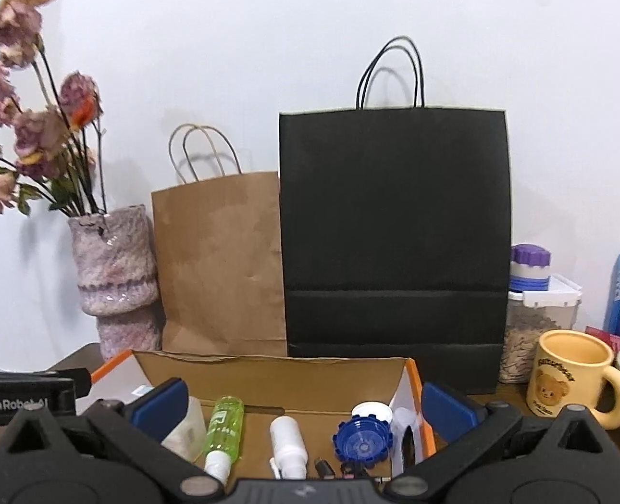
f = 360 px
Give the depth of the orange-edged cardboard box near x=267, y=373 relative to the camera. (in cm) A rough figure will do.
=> 37 cm
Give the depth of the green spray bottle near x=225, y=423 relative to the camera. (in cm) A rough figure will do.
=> 30 cm
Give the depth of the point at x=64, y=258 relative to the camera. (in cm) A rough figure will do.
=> 61 cm
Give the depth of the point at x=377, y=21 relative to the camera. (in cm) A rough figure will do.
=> 43 cm
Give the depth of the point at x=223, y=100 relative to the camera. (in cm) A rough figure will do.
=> 49 cm
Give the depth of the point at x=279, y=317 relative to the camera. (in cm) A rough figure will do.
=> 45 cm
